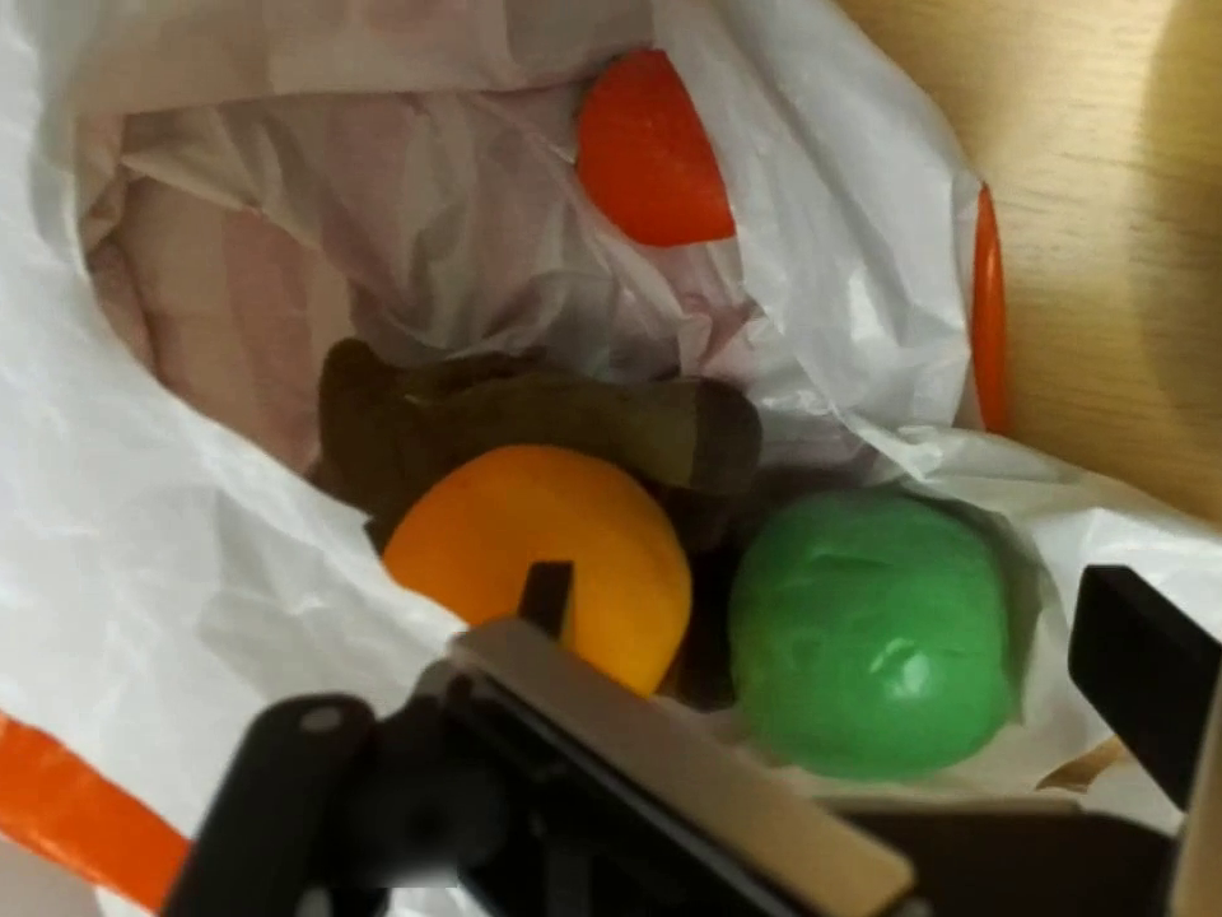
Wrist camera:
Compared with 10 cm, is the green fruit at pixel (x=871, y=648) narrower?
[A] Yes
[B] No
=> A
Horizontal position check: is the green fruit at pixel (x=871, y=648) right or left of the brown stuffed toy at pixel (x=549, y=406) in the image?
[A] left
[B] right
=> B
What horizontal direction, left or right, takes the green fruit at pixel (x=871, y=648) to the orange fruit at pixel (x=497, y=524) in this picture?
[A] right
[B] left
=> B
